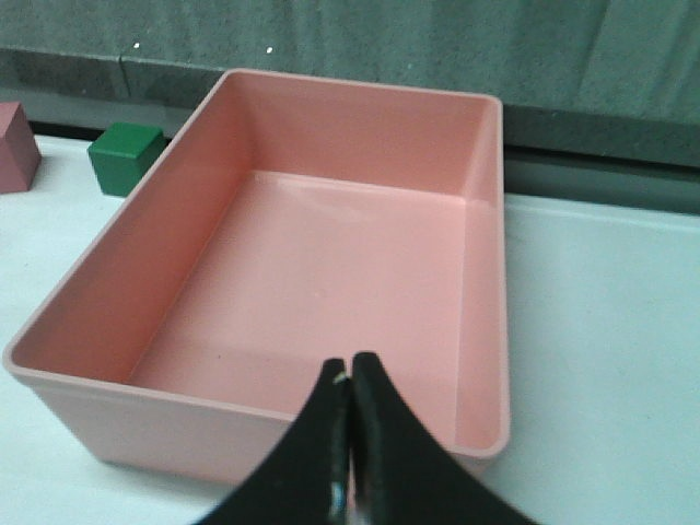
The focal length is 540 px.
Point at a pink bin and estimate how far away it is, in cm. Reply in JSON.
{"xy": [317, 221], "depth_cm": 48.6}
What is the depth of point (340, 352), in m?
0.384
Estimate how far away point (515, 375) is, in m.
0.380
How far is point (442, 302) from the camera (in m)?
0.422
